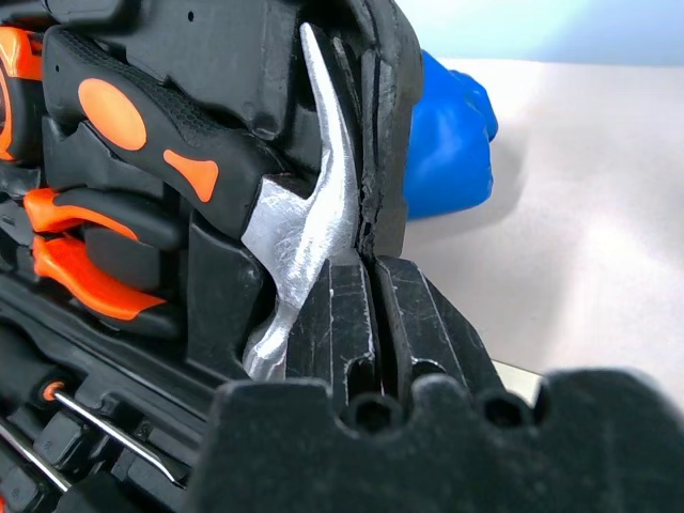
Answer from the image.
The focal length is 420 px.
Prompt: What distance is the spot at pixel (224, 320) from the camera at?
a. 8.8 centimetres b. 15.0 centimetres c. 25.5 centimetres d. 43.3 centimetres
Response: b.

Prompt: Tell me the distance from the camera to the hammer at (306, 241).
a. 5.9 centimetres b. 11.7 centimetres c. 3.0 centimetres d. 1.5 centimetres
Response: b.

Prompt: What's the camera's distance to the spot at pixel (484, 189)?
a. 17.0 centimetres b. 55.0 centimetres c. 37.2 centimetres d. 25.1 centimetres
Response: d.

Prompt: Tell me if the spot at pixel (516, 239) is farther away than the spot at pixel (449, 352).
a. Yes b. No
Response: a.

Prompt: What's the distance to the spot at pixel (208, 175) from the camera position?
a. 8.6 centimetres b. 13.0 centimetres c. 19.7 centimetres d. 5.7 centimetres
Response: b.

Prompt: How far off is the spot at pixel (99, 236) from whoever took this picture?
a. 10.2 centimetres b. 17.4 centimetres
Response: b.

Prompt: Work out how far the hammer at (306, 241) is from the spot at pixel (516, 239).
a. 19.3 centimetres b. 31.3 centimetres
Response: a.

